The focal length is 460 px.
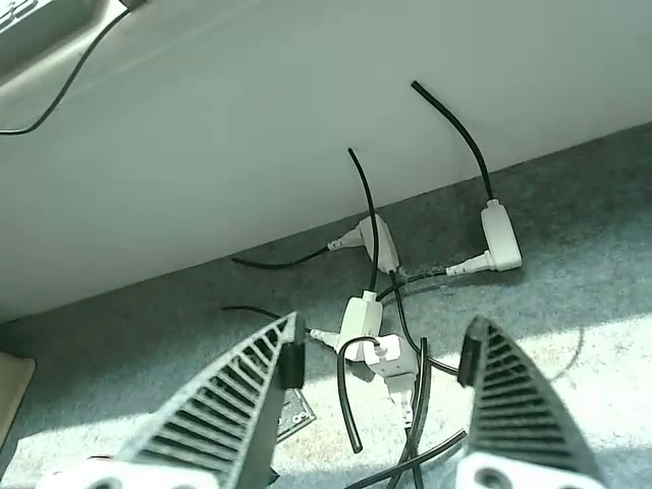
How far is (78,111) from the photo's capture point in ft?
1.158

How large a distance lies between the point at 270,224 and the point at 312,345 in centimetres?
14.2

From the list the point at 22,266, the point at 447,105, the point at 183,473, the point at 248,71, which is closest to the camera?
the point at 183,473

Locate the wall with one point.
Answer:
(307, 122)

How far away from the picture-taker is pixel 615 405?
299mm

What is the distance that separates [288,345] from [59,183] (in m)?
0.403

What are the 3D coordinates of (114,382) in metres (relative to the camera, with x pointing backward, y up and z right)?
(-0.509, -0.152, -0.245)

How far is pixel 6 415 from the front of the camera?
54.5cm

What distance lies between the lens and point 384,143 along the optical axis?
39.9 cm

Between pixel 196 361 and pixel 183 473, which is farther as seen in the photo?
pixel 196 361

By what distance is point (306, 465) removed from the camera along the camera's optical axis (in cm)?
36.8

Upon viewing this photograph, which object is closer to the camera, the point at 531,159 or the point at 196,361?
the point at 531,159

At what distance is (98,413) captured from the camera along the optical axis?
1.628 ft

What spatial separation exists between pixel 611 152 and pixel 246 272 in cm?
37.1

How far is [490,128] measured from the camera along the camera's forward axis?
39.1 centimetres

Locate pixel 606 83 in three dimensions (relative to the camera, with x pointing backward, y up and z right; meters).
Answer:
(-0.358, 0.126, 0.210)

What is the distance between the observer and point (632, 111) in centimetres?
38.3

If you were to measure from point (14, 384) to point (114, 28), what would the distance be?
48.6cm
